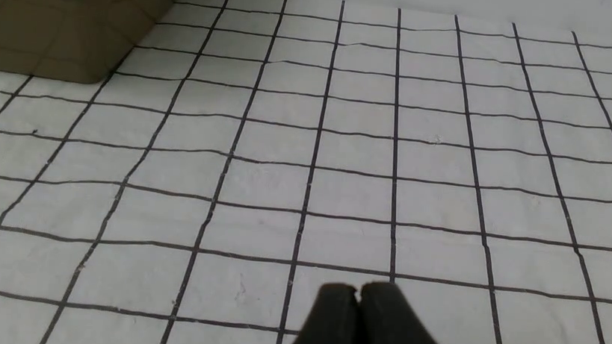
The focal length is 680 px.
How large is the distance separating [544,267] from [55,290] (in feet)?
0.770

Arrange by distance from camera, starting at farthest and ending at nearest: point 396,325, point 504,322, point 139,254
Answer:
point 139,254 → point 504,322 → point 396,325

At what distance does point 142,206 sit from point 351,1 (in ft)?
1.014

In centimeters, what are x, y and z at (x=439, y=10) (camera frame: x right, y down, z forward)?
(11.6, -14.0, 58.1)

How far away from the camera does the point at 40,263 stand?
32.8 cm

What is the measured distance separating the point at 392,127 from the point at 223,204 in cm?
13.0

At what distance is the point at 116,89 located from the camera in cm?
45.6

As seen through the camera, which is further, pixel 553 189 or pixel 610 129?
pixel 610 129

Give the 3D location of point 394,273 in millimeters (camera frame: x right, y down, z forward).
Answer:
(43, 50, 332)

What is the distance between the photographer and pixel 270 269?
330mm

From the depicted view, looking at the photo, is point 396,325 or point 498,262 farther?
point 498,262

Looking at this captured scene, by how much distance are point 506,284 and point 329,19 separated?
0.304m

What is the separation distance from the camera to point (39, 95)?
0.444m

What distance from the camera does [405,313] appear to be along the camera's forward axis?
0.102 metres

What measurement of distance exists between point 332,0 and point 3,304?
38.4 centimetres

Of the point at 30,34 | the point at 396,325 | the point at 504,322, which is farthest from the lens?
the point at 30,34

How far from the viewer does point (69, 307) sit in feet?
1.011

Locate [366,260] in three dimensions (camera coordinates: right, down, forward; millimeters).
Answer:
(30, 44, 338)

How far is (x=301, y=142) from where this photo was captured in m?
0.416

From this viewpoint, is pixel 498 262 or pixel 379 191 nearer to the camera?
pixel 498 262

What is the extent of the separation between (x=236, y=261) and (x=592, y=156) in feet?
0.780

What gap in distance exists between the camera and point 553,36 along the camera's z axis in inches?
21.87

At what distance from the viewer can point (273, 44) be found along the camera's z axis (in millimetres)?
521
